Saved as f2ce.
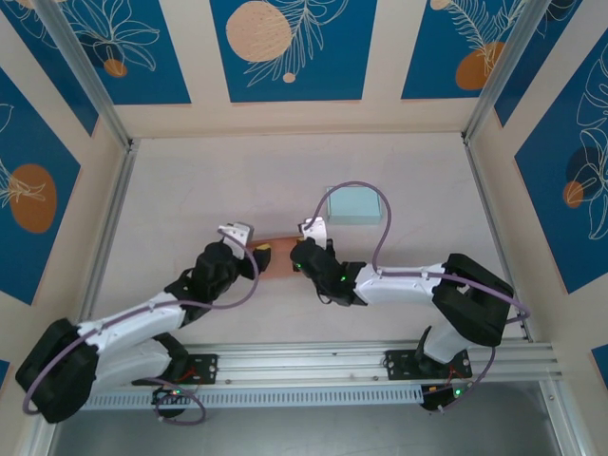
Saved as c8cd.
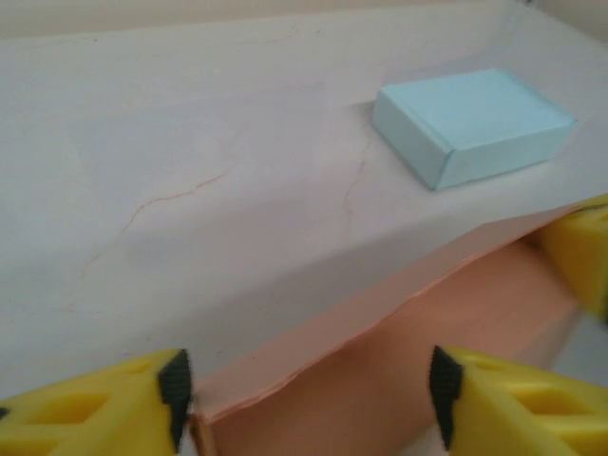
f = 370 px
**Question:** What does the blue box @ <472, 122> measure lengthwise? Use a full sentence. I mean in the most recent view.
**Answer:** The estimated length of the blue box @ <472, 122> is 17.0 cm.

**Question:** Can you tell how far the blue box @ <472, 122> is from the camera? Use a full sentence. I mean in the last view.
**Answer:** The blue box @ <472, 122> sits 31.7 cm from the camera.

